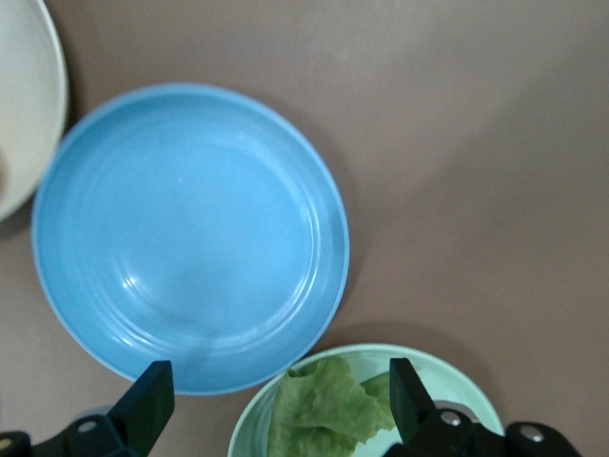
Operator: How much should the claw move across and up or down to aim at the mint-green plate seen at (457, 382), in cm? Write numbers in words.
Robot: eleven centimetres right / five centimetres down
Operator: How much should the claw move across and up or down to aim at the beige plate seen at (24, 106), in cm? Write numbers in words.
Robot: seventeen centimetres left / thirteen centimetres up
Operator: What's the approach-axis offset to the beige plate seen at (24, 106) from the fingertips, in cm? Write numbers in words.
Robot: eight centimetres
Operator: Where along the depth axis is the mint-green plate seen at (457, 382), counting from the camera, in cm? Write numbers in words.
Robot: twenty-four centimetres
